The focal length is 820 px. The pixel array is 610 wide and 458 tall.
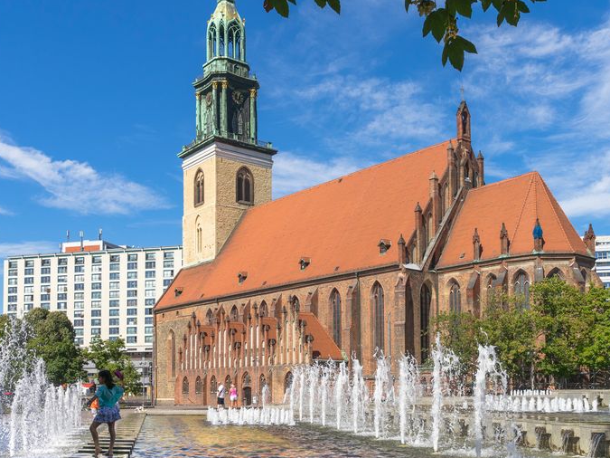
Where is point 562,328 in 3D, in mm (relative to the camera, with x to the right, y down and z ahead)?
(13266, 5096, 41986)

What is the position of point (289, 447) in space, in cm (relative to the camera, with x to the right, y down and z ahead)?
(-35, 505, 1905)

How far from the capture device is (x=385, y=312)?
50.3m

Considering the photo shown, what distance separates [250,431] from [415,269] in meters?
25.5

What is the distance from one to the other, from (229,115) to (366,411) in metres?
45.6

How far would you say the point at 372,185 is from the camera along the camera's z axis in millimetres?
59606

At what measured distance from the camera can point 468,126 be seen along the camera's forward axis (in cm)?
5369

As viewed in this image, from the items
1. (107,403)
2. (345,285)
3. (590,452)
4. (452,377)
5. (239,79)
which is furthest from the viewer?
(239,79)

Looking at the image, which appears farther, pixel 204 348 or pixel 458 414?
pixel 204 348

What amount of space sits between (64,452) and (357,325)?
32594 millimetres

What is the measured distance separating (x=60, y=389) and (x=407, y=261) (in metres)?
21.1

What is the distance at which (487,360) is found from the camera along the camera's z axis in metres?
40.7

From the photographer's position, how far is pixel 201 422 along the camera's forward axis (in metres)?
33.0

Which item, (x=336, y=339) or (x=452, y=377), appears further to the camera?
(x=336, y=339)

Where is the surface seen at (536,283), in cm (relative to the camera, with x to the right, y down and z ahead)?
(1237, 292, 4356)

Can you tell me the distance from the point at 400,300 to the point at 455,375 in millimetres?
5983

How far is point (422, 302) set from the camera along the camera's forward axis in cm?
4980

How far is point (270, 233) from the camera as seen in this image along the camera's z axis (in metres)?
66.7

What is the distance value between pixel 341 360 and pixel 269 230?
60.6 ft

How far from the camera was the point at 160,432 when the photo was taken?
1006 inches

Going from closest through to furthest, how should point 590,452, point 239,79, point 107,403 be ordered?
point 107,403 < point 590,452 < point 239,79

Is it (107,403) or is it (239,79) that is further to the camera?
(239,79)

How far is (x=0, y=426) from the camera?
77.0 feet
